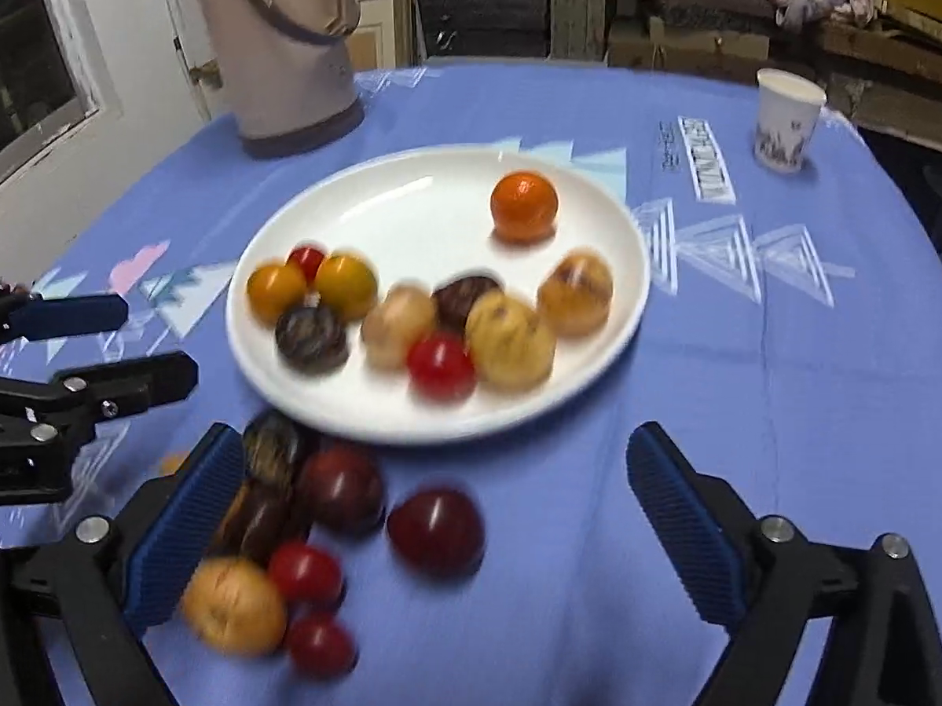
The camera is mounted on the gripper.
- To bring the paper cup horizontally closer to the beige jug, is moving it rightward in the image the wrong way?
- yes
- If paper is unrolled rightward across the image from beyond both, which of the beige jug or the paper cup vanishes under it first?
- the beige jug
